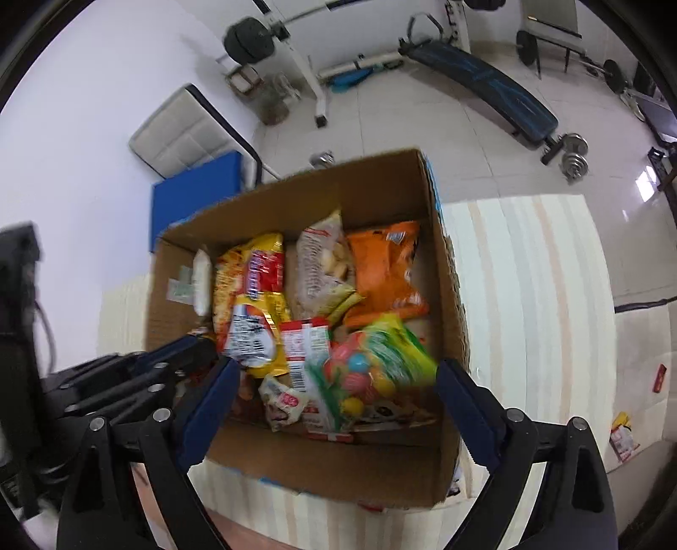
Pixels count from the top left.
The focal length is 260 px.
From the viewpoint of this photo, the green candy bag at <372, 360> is 8.4 in away.
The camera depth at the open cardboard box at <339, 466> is 7.8 in.
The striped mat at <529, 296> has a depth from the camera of 9.1 in.
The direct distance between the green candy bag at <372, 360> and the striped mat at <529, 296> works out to 7.5 in.
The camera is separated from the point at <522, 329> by 9.0 in.
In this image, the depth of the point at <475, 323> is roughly 9.9 in.
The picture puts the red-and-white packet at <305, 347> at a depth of 10.2 in.
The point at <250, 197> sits 9.7 in from the camera.
